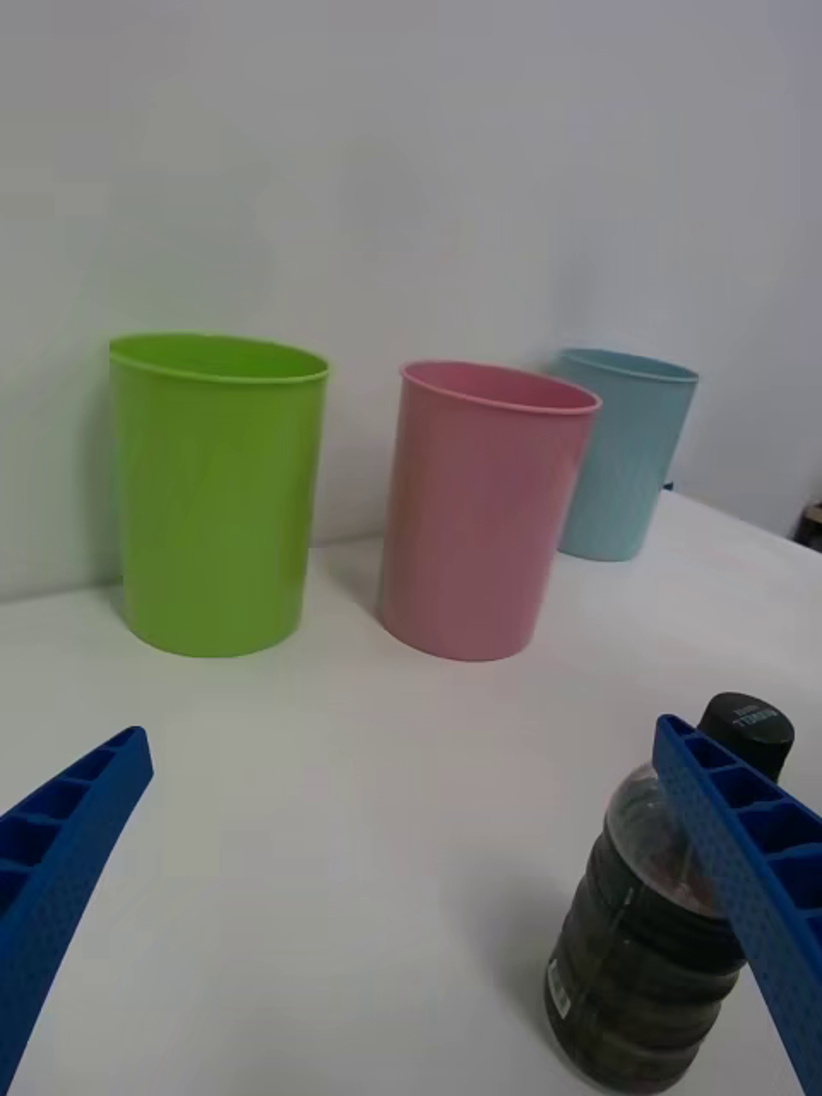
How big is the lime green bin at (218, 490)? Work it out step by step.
True span ≈ 27.1 cm
Opposite edges: (219, 336), (219, 656)
Span in pixels = 656 − 336 = 320 px
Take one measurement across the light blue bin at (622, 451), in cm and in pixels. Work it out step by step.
True span ≈ 26.8 cm
Opposite edges: (575, 557), (626, 354)
Span in pixels = √((626 − 575)² + (557 − 354)²) = 209 px
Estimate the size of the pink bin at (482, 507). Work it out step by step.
True span ≈ 27.2 cm
Opposite edges: (447, 659), (505, 368)
Span in pixels = √((505 − 447)² + (659 − 368)²) = 297 px
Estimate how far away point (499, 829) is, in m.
0.417
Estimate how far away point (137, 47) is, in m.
0.464
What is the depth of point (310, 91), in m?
0.542
